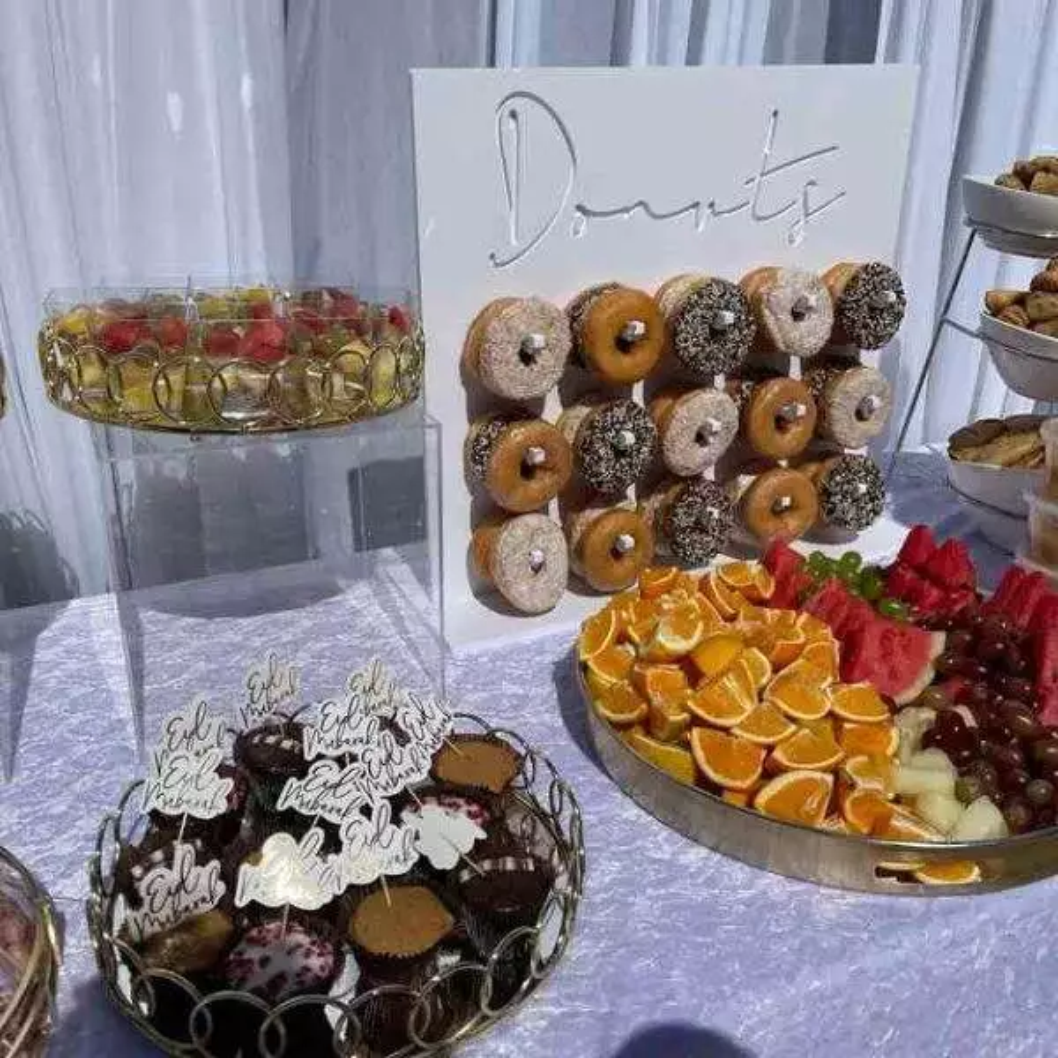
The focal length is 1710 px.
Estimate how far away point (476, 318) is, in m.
1.535
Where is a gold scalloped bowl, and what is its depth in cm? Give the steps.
Pixel: (231, 357)
Edges: (41, 357), (422, 357)
Apparent size = 422 - 41 = 381 px
Physical size ≈ 29.5 cm
Distance = focal length × physical size / apparent size = 1710 × 29.5 / 381 = 132.4 cm
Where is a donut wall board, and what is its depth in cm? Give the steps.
Pixel: (635, 230)
Edges: (445, 626), (767, 71)
Apparent size = √((767 - 445)² + (626 - 71)²) = 642 px
Physical size ≈ 59.7 cm
Distance = focal length × physical size / apparent size = 1710 × 59.7 / 642 = 159.0 cm
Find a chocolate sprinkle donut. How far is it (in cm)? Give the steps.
Pixel: (713, 328)
Edges: (699, 376), (725, 279)
Apparent size = √((725 - 699)² + (376 - 279)²) = 100 px
Physical size ≈ 9.2 cm
Distance = focal length × physical size / apparent size = 1710 × 9.2 / 100 = 157.3 cm
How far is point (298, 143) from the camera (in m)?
1.922
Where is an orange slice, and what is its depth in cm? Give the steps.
Pixel: (796, 797)
Edges: (753, 803), (833, 790)
Apparent size = √((833 - 753)² + (803 - 790)²) = 81 px
Physical size ≈ 5.9 cm
Distance = focal length × physical size / apparent size = 1710 × 5.9 / 81 = 124.6 cm
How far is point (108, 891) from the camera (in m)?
1.176
